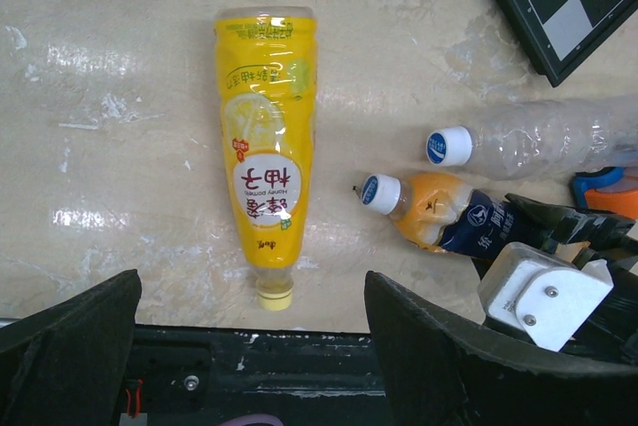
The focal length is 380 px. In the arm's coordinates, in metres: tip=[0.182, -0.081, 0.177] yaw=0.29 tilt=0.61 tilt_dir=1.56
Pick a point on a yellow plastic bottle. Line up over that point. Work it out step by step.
Yellow plastic bottle: at (265, 48)
Spot straight below the gripper: (219, 192)
Error right in the image ~ 0.023 m
Error up in the image ~ 0.099 m
Image right, in the arm's axes = (cos(yaw), sin(yaw)) = (cos(0.29), sin(0.29)) = (0.958, 0.286)
Image up, in the arm's axes = (-sin(yaw), cos(yaw)) = (-0.286, 0.958)
Move = error right * image right + error up * image up = 0.023 * (0.958, 0.286) + 0.099 * (-0.286, 0.958) = (-0.006, 0.101) m
Target = tip + move = (0.182, -0.081) + (-0.006, 0.101) = (0.176, 0.020) m
Length of the move = sqrt((-0.006)**2 + 0.101**2) = 0.101 m
Lined up to begin with (within 0.02 m)? 0.101 >= 0.02, so no
